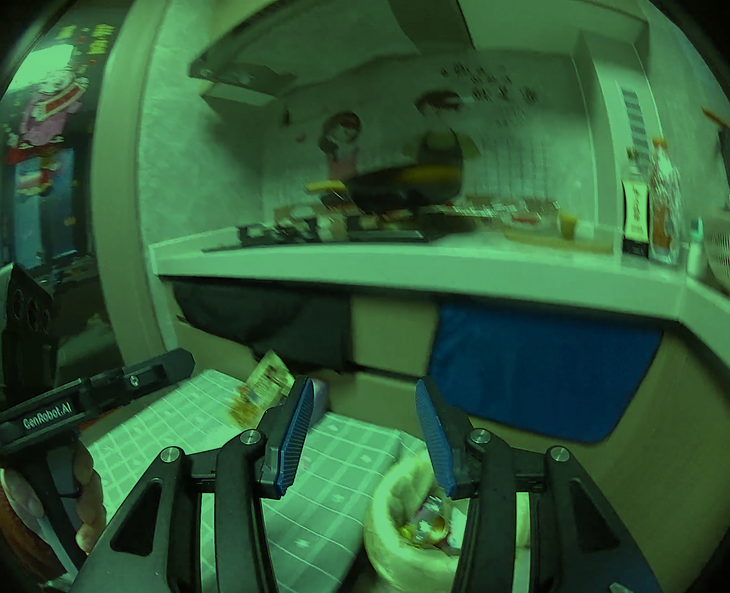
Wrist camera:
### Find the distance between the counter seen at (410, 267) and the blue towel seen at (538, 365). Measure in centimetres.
23.9 cm.

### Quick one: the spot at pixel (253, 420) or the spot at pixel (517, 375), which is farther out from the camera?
The spot at pixel (253, 420).

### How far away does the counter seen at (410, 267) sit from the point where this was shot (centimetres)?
38.2 cm.

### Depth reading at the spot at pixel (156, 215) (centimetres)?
76.8 cm.

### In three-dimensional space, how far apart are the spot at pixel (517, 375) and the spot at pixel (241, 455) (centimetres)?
40.6 cm.

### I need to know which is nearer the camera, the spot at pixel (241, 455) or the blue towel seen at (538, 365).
The spot at pixel (241, 455).

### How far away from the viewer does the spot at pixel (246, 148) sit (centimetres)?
106.9 cm.

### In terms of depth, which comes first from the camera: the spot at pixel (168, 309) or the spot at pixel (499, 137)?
The spot at pixel (499, 137).

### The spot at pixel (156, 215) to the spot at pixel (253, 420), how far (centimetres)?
82.3 cm.

